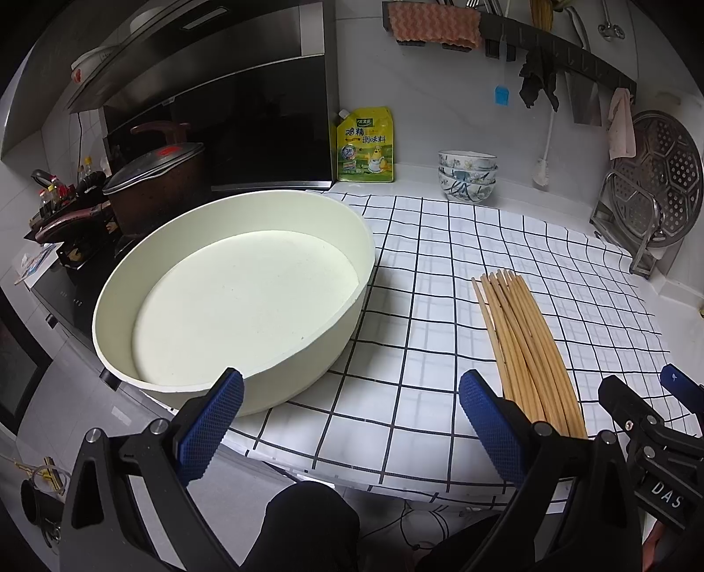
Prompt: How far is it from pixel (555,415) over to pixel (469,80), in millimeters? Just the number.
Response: 593

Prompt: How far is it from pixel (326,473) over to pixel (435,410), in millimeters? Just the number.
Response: 96

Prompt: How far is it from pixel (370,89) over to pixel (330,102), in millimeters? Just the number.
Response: 102

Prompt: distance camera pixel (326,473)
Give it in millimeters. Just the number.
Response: 154

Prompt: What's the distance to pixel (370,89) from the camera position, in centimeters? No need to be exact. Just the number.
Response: 46

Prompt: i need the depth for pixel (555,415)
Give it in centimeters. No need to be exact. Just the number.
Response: 17

